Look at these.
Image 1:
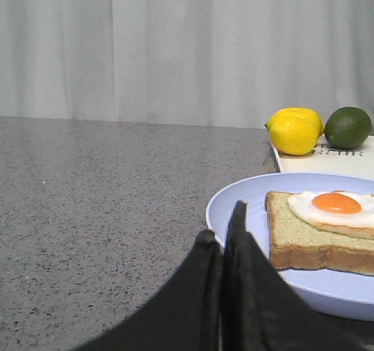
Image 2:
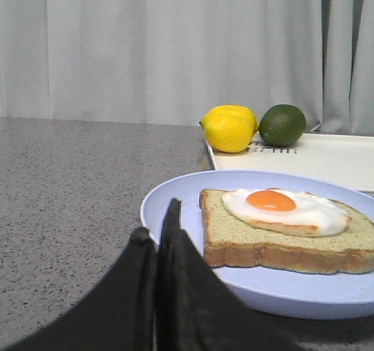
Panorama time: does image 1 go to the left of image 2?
yes
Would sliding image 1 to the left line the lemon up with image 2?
yes
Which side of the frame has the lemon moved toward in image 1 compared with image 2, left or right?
right
